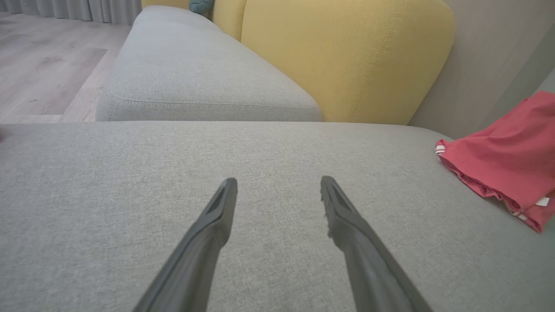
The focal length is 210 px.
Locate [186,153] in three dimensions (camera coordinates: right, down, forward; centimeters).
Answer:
(-10.1, -1.4, 23.5)

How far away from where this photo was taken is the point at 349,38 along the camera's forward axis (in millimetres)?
580

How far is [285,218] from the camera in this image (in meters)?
0.185

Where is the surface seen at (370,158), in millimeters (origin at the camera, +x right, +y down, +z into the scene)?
(137, -10, 309)

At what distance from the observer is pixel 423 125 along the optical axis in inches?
28.11

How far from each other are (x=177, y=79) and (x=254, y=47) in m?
0.824

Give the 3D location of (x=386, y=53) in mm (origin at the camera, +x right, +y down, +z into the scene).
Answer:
(274, -281, 521)

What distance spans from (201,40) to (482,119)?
3.286 ft

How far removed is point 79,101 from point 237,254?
1.278m

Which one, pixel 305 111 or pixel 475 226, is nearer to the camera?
pixel 475 226

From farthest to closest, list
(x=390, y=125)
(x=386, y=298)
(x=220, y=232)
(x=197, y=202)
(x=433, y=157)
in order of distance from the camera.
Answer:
1. (x=390, y=125)
2. (x=433, y=157)
3. (x=197, y=202)
4. (x=220, y=232)
5. (x=386, y=298)

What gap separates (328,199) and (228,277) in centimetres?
9.3

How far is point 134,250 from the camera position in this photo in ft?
0.454

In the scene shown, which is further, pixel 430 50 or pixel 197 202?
pixel 430 50

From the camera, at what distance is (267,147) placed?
10.96 inches

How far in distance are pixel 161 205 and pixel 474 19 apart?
88.8 centimetres

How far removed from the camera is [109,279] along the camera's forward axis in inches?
4.79

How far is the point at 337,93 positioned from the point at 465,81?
38.0 cm

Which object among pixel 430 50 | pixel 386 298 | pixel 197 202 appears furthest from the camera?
pixel 430 50

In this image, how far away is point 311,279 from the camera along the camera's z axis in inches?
5.86

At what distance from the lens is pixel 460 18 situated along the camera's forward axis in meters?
0.594

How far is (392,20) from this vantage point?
49.2 centimetres

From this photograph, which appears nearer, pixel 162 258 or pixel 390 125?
pixel 162 258
